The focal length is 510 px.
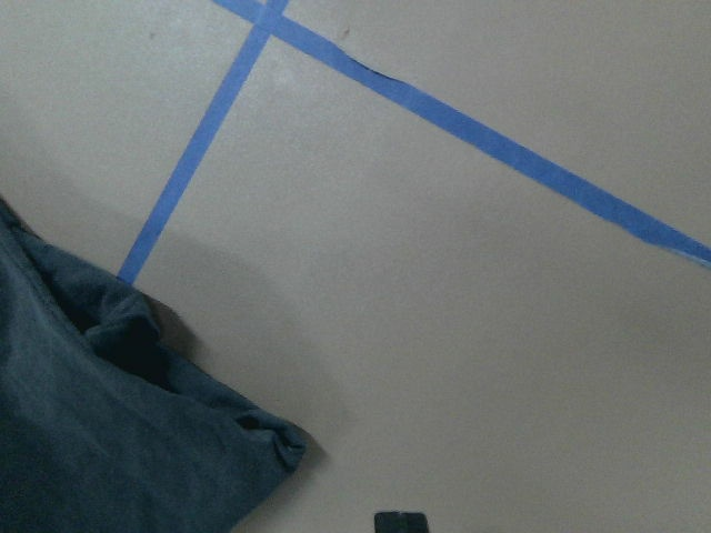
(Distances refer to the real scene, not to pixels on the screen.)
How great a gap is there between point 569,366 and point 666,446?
0.148 feet

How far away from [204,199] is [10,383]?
5.14 inches

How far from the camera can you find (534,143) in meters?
0.210

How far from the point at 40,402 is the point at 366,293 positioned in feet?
0.542

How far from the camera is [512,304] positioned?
0.689 ft

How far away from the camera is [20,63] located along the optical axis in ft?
0.898

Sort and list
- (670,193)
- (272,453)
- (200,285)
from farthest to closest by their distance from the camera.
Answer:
1. (200,285)
2. (272,453)
3. (670,193)

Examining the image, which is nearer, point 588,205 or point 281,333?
point 588,205

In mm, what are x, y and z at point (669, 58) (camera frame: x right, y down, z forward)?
(122, -81, 199)

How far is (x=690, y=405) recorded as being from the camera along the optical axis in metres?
0.194

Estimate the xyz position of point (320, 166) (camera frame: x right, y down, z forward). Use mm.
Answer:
(-16, -45, 231)

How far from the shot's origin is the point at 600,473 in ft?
0.657

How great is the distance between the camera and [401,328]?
0.722 feet

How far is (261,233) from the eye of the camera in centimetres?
23.7

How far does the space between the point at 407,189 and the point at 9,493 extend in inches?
9.47

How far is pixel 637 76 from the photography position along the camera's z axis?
0.202 metres

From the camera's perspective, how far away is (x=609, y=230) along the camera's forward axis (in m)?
0.202

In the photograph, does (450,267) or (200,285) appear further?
(200,285)

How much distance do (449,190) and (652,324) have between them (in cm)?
9.5

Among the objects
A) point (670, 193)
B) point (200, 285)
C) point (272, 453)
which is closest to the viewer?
point (670, 193)

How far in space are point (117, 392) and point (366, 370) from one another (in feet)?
0.370

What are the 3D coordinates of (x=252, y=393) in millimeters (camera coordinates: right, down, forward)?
(-48, 59, 235)

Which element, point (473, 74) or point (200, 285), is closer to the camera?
point (473, 74)
